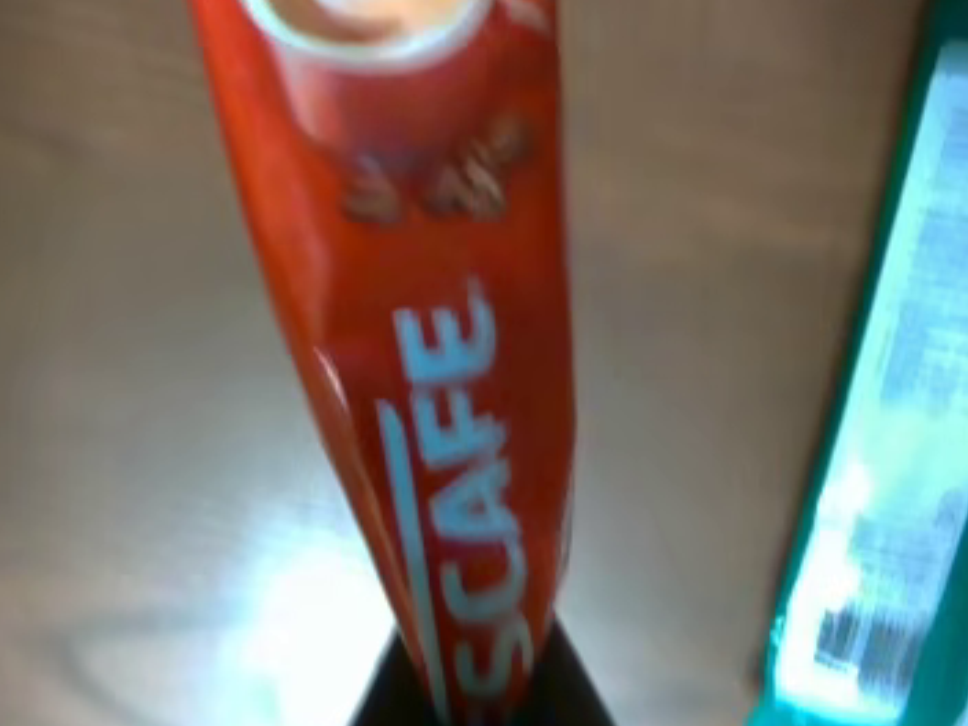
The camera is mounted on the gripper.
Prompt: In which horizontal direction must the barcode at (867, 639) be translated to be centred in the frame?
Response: left

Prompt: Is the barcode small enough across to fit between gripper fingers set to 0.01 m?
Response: no

